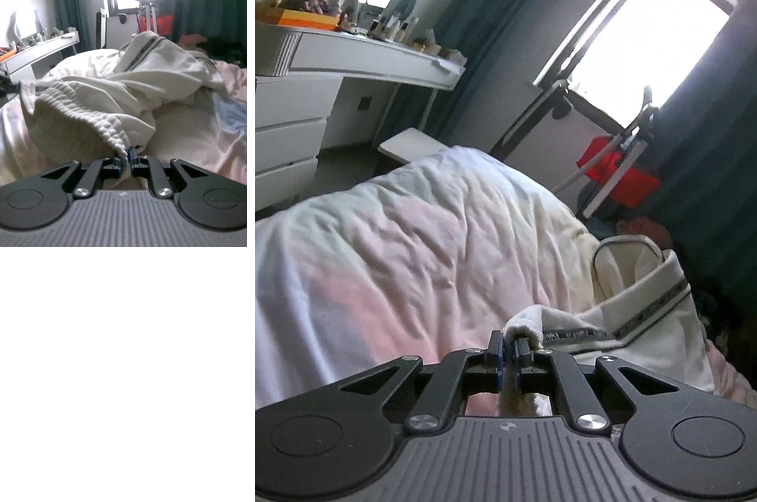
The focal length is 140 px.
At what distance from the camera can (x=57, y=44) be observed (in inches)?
52.05

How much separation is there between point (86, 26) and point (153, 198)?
2149mm

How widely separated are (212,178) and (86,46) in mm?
2100

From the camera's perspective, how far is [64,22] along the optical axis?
5.044 ft

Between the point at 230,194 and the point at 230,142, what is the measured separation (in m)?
0.207

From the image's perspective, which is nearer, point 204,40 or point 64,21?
point 204,40

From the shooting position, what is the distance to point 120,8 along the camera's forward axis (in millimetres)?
1413

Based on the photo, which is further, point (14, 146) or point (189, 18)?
point (189, 18)

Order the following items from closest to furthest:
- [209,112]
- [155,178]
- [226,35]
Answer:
[155,178], [209,112], [226,35]

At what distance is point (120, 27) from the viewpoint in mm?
1489

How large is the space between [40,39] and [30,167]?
181.7 cm

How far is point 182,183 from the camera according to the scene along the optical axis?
65 millimetres

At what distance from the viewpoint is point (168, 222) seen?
1.58 inches

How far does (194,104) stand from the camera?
29.1cm

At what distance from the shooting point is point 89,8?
1.443 metres

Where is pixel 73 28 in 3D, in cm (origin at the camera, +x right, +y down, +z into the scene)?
(-69.6, -131.1, 152.8)

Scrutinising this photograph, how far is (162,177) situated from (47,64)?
210.9 centimetres

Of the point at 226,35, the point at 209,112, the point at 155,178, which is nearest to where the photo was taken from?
the point at 155,178

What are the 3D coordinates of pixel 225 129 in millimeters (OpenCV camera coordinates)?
(200, 14, 225)

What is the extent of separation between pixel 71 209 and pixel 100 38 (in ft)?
3.847

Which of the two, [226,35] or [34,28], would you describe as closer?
[226,35]

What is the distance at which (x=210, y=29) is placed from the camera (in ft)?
3.451

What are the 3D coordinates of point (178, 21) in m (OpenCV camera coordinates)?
(0.597, -1.111, 1.165)
